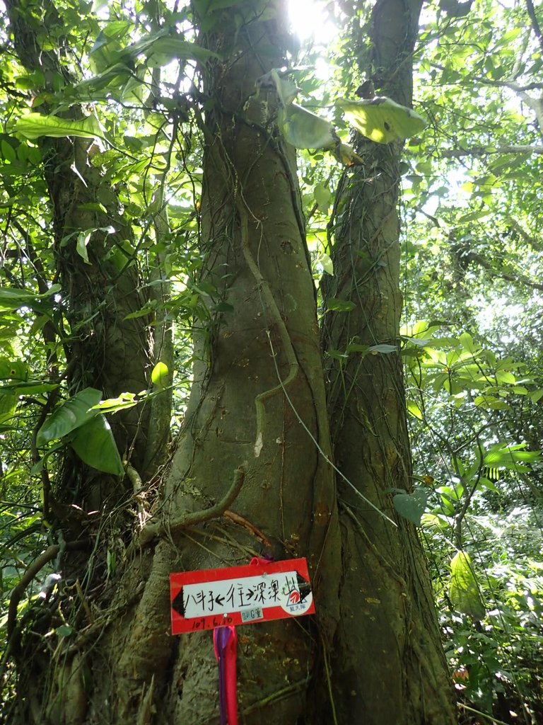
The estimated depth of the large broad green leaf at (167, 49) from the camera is 1187 millimetres.
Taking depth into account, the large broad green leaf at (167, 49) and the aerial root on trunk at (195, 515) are 1004 millimetres apart.
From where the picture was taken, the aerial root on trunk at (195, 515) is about 1137 millimetres away.
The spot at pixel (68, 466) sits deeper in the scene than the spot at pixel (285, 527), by 452 millimetres.
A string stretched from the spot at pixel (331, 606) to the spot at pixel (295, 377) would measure 509 millimetres.
